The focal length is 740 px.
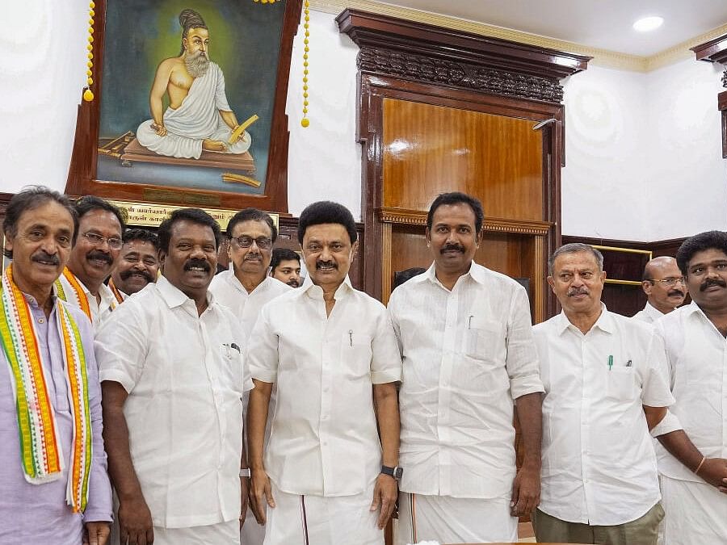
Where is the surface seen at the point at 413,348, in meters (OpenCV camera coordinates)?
(0.18, 0.27, 2.66)

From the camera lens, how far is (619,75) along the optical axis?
7121 millimetres

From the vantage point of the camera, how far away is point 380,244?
19.2ft

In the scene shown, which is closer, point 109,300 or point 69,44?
point 109,300

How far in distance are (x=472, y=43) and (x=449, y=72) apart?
296 mm

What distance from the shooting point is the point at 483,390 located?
259cm

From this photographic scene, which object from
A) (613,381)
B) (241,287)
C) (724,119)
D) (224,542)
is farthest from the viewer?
(724,119)

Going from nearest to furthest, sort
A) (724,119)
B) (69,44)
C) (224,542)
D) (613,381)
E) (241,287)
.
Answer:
1. (224,542)
2. (613,381)
3. (241,287)
4. (69,44)
5. (724,119)

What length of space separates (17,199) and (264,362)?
0.97 m

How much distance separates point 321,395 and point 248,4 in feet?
12.1

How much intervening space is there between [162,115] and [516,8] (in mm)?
3022

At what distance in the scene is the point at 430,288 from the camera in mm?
2727

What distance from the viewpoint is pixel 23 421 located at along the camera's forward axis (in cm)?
183

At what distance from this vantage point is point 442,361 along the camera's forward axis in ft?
8.49

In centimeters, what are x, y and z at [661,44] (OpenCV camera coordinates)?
(271, -208, 690)

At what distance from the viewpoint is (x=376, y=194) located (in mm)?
5859

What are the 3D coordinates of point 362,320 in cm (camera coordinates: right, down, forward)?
(0, 17, 259)

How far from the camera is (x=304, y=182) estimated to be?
5715mm

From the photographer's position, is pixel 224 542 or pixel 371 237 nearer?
pixel 224 542

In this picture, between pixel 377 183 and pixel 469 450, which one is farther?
pixel 377 183

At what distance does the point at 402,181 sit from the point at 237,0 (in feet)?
6.10

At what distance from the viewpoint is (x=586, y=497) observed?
262 cm

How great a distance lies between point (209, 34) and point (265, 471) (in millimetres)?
3683
